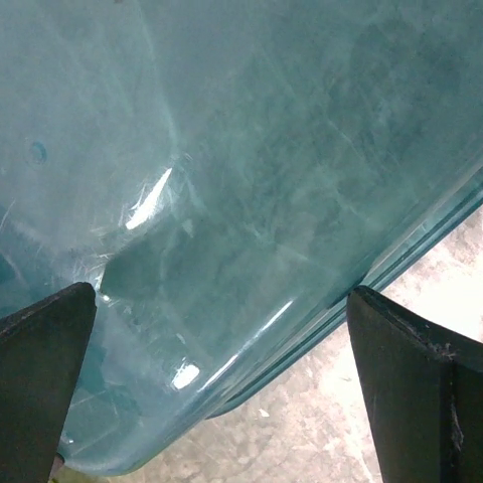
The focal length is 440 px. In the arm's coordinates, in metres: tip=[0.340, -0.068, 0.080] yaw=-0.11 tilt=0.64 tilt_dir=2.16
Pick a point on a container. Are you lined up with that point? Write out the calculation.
Container: pixel (215, 156)
Where the gripper would land, going straight down: (290, 226)
Offset right in the picture: about -0.039 m
Offset up in the picture: about 0.030 m
Picture right, in the arm's axes = (cos(yaw), sin(yaw)) = (cos(-0.11), sin(-0.11)) = (0.994, -0.110)
Picture up, in the arm's axes = (-sin(yaw), cos(yaw)) = (0.110, 0.994)
Move = offset right * picture right + offset up * picture up = -0.039 * (0.994, -0.110) + 0.030 * (0.110, 0.994) = (-0.035, 0.034) m
New position = tip + move = (0.340, -0.068) + (-0.035, 0.034) = (0.305, -0.034) m
Distance to move = sqrt((-0.035)^2 + 0.034^2) = 0.049 m
Lined up (within 0.02 m)? 0.049 >= 0.02, so no
